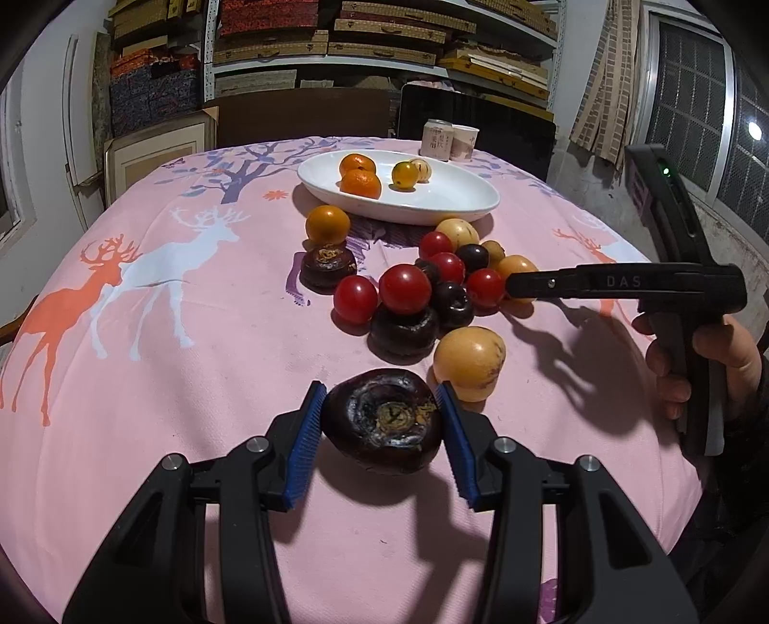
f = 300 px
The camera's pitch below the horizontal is 42°.
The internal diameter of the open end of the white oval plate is 246 mm.
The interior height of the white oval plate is 31 mm.
